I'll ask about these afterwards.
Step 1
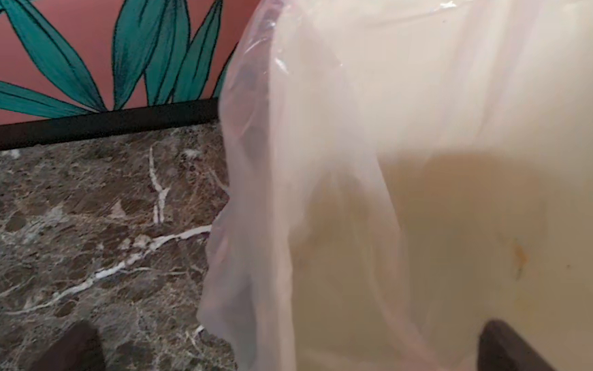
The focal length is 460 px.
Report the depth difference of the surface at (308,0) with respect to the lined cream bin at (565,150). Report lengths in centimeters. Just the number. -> -10.6
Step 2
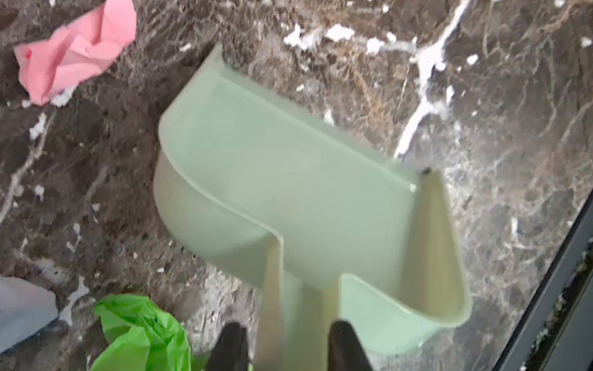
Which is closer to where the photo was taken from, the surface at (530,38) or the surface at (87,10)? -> surface at (87,10)
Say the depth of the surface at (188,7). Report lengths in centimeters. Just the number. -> 22.9
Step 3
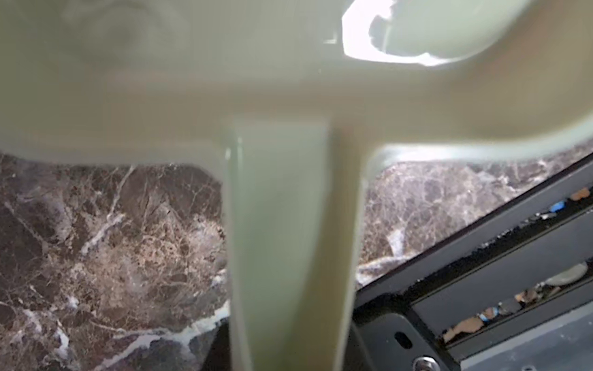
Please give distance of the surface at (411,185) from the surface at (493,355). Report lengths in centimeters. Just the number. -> 9.6
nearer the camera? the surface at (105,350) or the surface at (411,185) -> surface at (411,185)
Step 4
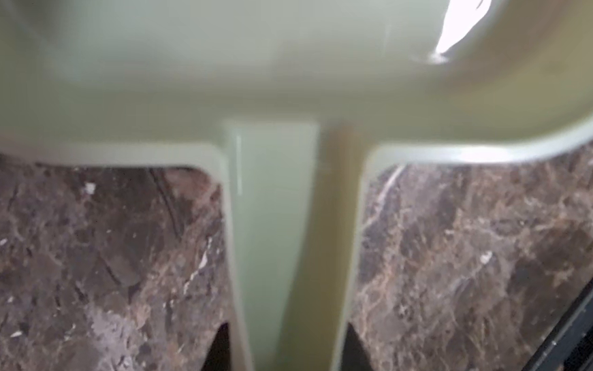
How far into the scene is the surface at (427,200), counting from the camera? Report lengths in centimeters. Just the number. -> 13.4
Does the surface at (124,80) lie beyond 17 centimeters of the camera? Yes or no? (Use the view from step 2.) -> Yes.
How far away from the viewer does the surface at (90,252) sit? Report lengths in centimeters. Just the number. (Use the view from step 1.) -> 40.4
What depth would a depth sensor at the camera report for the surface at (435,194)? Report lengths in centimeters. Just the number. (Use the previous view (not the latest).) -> 22.6
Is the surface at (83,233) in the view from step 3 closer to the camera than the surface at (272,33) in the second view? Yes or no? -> No.
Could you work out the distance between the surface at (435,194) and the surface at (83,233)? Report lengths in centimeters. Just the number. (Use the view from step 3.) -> 21.2
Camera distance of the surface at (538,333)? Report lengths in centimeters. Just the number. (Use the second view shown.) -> 25.7
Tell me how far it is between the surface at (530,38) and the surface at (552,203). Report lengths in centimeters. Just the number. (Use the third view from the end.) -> 8.7
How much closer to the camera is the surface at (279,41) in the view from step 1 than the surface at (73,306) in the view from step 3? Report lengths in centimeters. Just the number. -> 15.9
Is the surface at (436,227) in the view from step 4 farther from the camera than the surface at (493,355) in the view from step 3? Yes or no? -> No.
